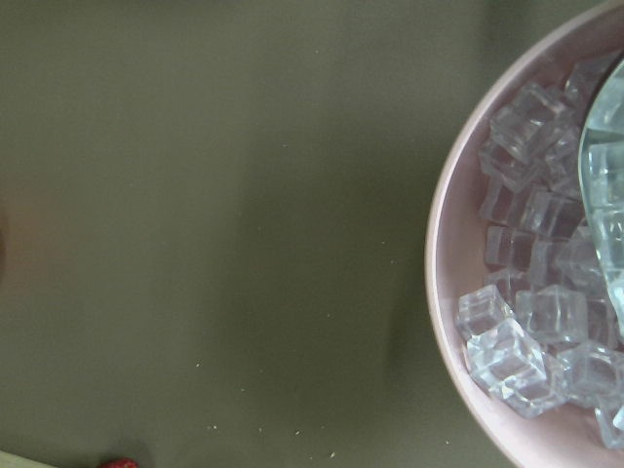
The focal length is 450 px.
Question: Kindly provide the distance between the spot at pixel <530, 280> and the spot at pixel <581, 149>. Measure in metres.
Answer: 0.076 metres

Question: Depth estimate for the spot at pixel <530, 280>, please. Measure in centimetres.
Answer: 21.6 centimetres

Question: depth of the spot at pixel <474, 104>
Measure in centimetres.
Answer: 25.8 centimetres

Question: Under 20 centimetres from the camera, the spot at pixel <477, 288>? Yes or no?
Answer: No

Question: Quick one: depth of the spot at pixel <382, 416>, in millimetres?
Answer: 267 millimetres

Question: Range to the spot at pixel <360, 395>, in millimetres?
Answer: 268 millimetres

